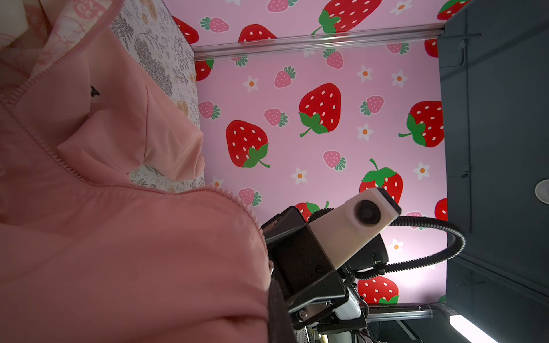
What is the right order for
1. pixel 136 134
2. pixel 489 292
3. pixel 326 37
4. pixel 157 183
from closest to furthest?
pixel 136 134 → pixel 157 183 → pixel 326 37 → pixel 489 292

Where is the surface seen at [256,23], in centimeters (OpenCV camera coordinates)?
(-3.6, -48.9, 63.8)

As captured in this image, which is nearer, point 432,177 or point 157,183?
point 157,183

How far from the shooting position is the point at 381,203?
0.512 feet

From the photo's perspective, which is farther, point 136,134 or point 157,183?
point 157,183

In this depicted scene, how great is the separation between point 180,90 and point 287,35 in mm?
440

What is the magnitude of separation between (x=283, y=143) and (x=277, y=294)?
701 millimetres

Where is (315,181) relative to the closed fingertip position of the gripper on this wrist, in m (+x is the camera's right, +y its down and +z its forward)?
(0.193, -0.044, 0.666)

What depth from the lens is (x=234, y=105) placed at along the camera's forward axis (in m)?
0.762

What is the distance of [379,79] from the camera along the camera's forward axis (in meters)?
0.738

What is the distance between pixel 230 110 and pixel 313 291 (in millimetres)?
725

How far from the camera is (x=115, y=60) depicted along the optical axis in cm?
25.7

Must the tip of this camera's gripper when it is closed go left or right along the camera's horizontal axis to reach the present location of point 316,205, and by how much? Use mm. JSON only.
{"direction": "right", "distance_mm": 196}

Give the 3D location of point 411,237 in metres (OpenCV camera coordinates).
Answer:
(0.565, 0.211, 0.749)

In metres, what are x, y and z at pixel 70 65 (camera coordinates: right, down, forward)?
(-0.209, -0.115, 0.204)

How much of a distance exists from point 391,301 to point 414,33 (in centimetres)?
96.9

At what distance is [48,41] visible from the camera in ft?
0.569

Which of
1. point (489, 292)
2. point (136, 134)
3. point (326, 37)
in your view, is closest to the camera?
point (136, 134)

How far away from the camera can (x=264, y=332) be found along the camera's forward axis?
7.5cm

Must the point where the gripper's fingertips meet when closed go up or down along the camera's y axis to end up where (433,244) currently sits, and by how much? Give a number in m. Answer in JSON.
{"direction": "down", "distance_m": 0.183}

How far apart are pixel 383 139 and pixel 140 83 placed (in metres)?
0.785

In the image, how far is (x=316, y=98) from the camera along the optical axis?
75.0cm

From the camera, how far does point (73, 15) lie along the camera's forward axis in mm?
187

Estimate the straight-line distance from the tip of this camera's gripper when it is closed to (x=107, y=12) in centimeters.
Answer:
31.8

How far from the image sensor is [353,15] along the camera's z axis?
63.9 cm

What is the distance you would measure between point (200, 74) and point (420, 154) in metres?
0.905
